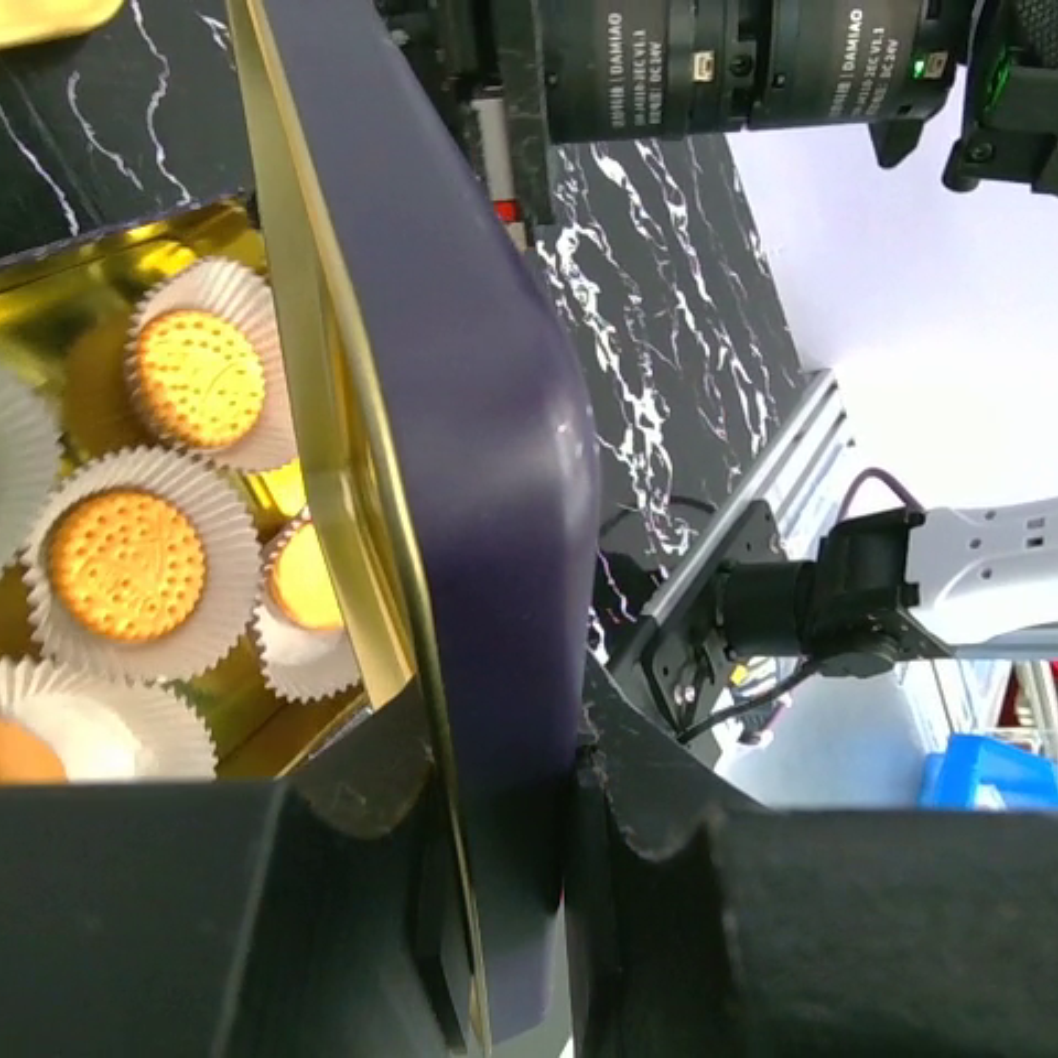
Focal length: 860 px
How about the orange cookie near (124, 552), does it exceed 4 inches across? Yes or no? No
will need to grip the white paper cup near (179, 479), how wide is it
Tell me briefly. Somewhere near 2.8 inches.
What's the distance from my viewpoint to the white paper cup near (179, 479)? Tell me briefly. Looks like 11.2 inches.
distance camera the orange cookie near (124, 552)
Tell me briefly. Roughly 10.6 inches from the viewpoint.
